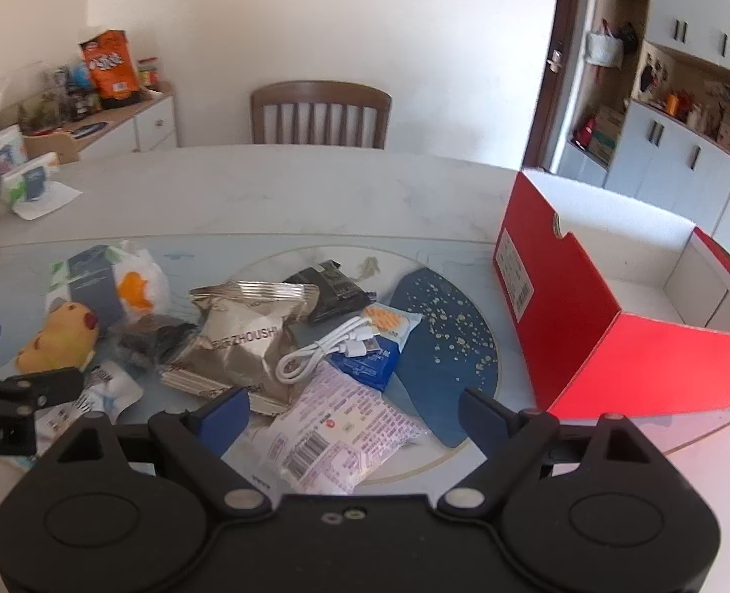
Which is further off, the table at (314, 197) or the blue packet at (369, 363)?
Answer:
The table
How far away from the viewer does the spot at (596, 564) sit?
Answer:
3.6 centimeters
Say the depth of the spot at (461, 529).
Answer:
5.0 centimeters
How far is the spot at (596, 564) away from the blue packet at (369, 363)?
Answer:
22.4 centimeters
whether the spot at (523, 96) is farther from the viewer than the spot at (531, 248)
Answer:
Yep
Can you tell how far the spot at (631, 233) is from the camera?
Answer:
35.9 centimeters
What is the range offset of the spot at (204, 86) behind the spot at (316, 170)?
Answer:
49.9 centimeters
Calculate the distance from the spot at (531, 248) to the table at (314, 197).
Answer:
28.1 centimeters
